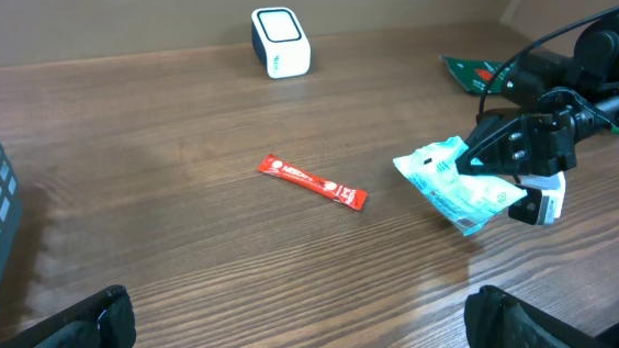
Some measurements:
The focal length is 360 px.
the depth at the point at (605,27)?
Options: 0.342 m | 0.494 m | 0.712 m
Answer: 0.342 m
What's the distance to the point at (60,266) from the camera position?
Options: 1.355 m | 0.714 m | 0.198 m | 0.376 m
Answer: 0.376 m
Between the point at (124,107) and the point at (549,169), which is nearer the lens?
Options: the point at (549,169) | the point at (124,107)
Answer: the point at (549,169)
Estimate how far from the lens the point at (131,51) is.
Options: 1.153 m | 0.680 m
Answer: 0.680 m
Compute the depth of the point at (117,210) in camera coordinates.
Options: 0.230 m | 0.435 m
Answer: 0.435 m
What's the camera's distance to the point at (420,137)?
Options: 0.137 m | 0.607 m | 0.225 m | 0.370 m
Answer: 0.607 m
